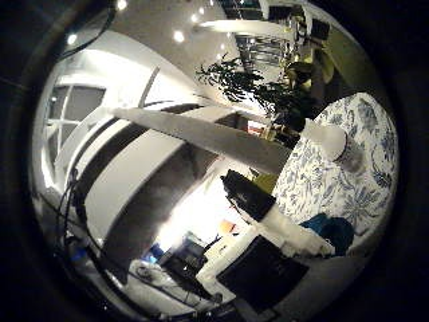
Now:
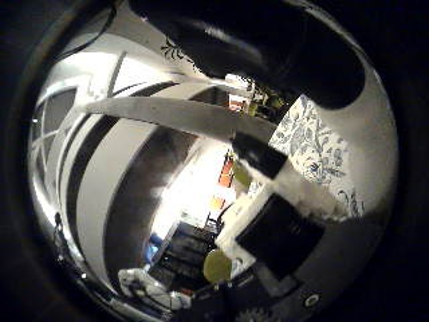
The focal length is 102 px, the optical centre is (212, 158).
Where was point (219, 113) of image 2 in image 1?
[239, 137]
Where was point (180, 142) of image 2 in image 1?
[201, 161]
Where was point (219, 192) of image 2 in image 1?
[229, 216]
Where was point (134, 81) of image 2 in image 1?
[164, 97]
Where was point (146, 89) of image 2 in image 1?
[176, 107]
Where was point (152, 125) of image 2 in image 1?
[179, 140]
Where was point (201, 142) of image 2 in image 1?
[219, 164]
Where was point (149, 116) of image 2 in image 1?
[178, 132]
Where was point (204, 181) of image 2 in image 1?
[216, 202]
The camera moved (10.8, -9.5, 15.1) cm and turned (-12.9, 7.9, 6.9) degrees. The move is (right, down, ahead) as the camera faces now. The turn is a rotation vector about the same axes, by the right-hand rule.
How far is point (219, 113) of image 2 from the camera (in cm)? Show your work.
In image 1: (239, 137)
Lens distortion: small
Corrected for the turn = (239, 137) rotated by (12.9, -7.9, -6.9) degrees = (222, 110)
Shift in x = 222 - 219 = 3 px, too small to triangulate
Estimated depth ≈ 156.2 cm
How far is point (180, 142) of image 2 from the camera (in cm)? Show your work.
In image 1: (201, 161)
Lens distortion: small
Corrected for the turn = (201, 161) rotated by (12.9, -7.9, -6.9) degrees = (185, 140)
Shift in x = 185 - 180 = 5 px, too small to triangulate
Estimated depth ≈ 275.4 cm
